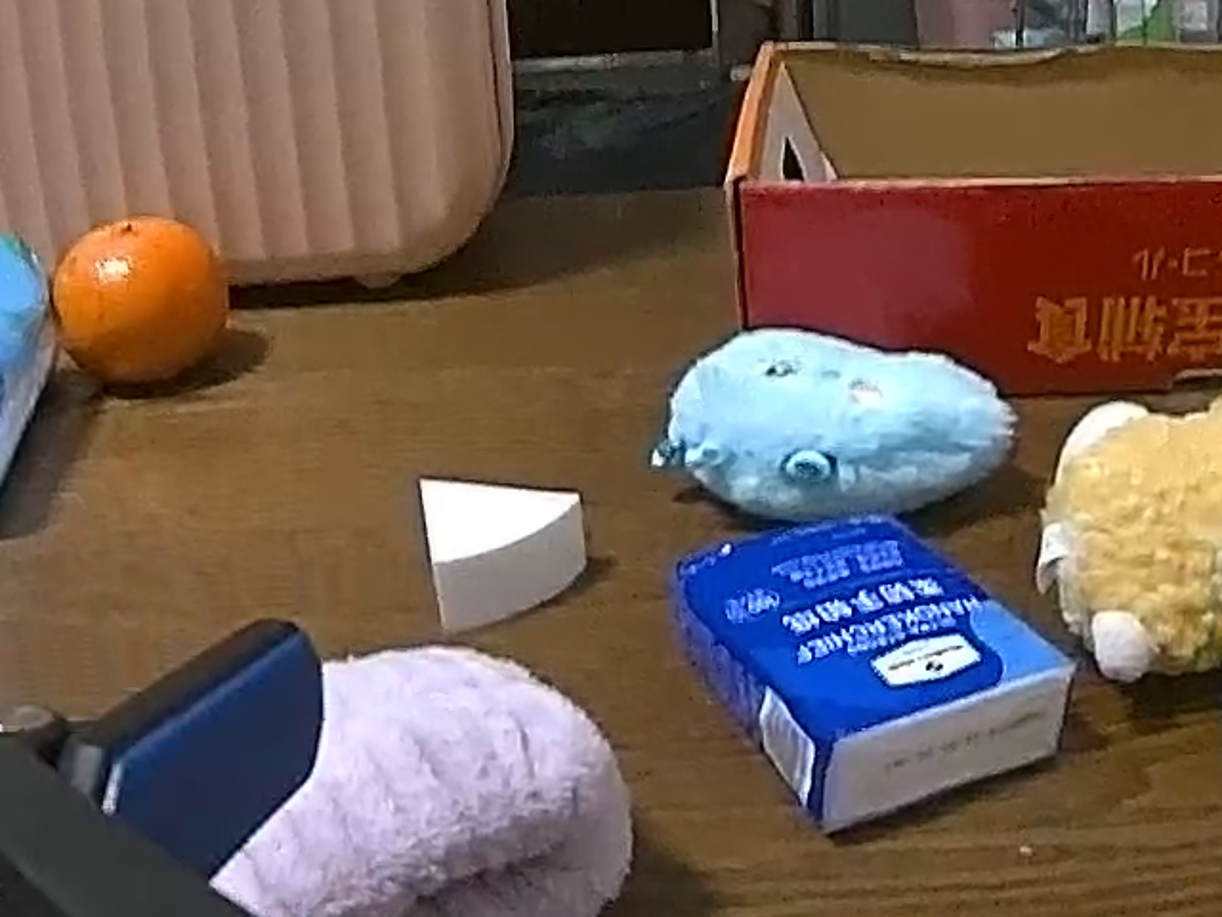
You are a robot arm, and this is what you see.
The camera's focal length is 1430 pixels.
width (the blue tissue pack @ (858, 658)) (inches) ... 2.3
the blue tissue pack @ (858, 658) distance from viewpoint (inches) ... 10.4
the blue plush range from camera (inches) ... 13.8
